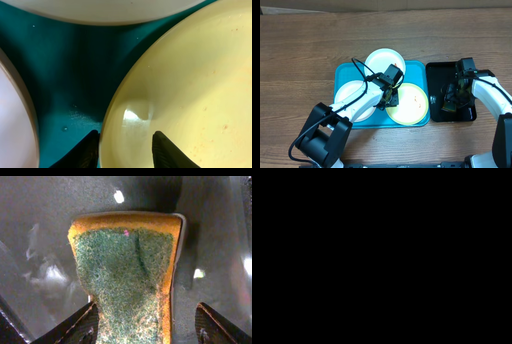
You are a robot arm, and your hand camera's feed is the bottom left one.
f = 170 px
In the wrist camera image, what side-to-side and up-down translation aligns the tool tip with the green-topped yellow sponge at (124, 264) (cm)? Round it. Write numbers in words. -> Left one centimetre, up three centimetres.
